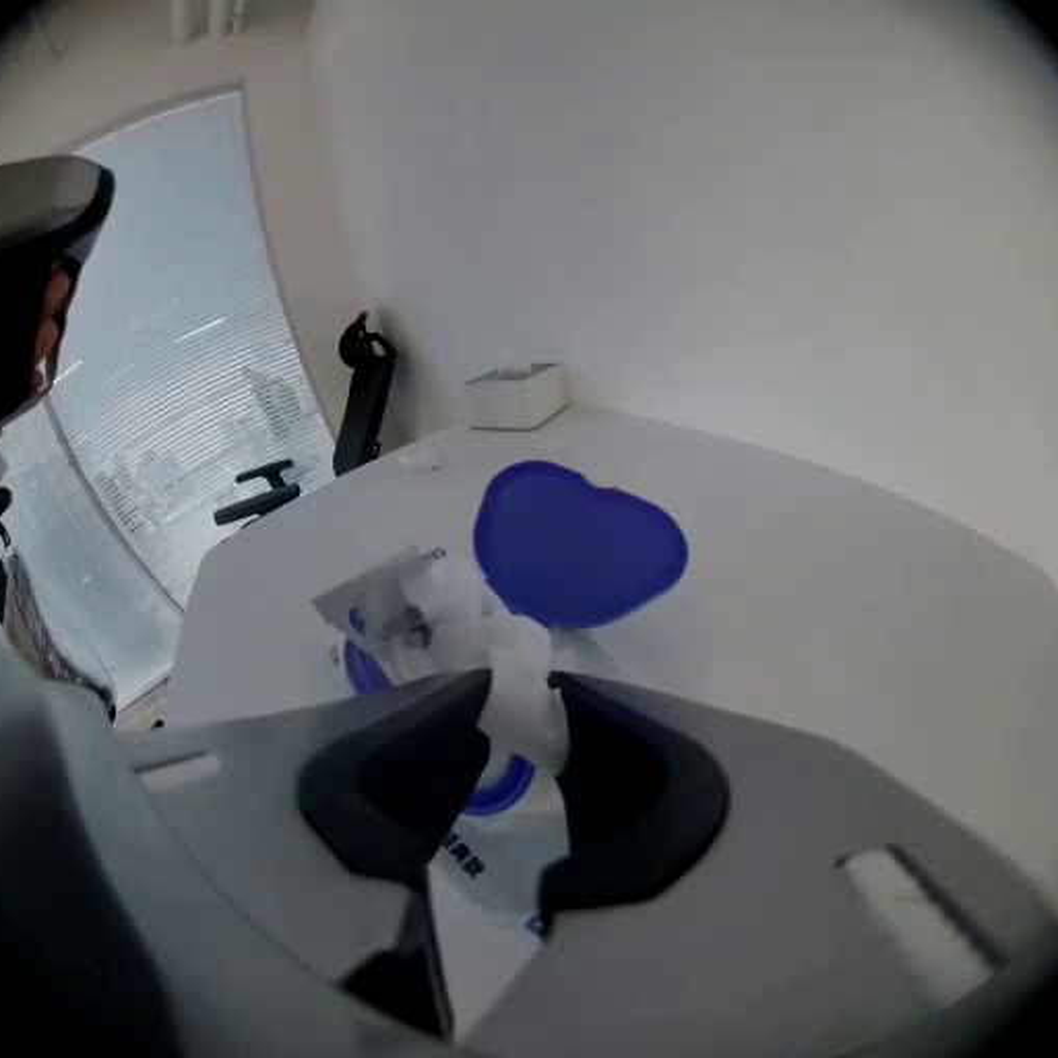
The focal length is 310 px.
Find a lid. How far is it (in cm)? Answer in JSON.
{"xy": [571, 552], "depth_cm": 14.4}
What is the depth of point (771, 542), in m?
0.194
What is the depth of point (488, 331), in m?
0.541
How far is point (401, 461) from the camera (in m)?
0.412
